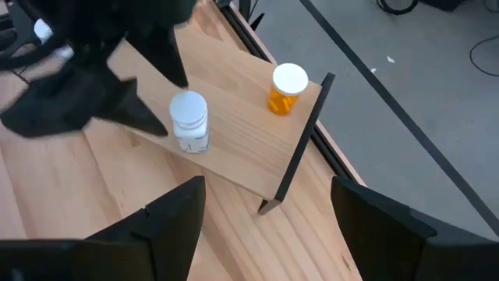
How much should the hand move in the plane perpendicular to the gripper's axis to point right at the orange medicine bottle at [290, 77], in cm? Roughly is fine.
Right by 4 cm and up by 2 cm.
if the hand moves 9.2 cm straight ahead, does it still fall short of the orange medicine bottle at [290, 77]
Yes.
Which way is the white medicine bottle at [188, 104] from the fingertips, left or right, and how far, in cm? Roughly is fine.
Left by 7 cm.
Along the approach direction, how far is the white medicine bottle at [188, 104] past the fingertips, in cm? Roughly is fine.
17 cm.
